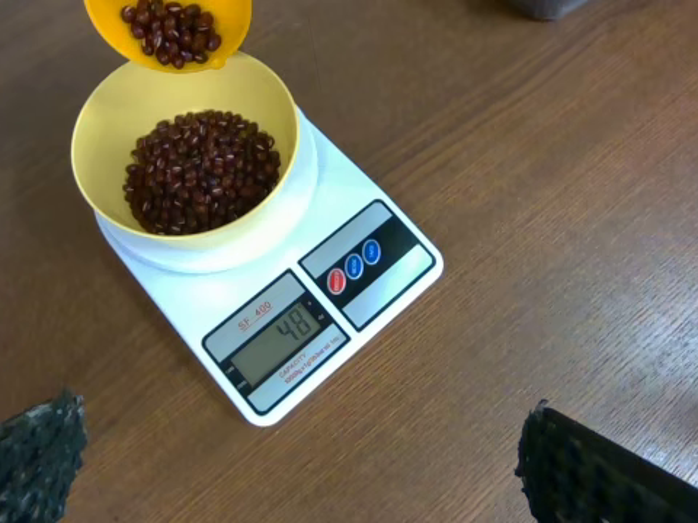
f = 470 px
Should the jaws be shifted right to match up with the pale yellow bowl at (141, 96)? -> No
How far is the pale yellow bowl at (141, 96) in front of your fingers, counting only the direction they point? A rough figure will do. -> I'd say 0.22 metres.
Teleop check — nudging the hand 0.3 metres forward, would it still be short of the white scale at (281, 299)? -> No
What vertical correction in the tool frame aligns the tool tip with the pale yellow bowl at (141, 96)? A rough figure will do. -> The gripper should go 0.04 metres up.
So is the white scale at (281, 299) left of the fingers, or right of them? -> Pretty sure it's left.
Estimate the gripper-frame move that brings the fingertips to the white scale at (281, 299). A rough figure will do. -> Move the gripper 0.02 metres left, 0.07 metres down and 0.17 metres forward.
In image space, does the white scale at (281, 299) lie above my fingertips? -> Yes.
